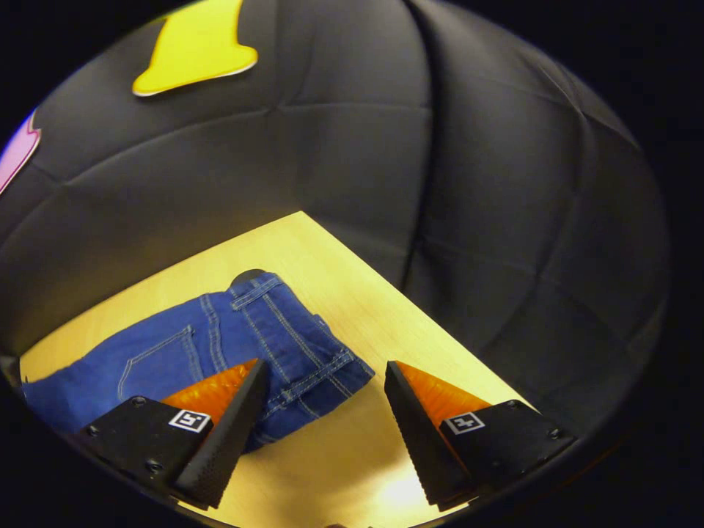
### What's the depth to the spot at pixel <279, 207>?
36.1 centimeters.

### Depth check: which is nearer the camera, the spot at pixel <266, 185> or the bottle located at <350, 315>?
Not in the image.

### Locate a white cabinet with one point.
No white cabinet in view.

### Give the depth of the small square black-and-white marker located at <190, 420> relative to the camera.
5.4 centimeters.

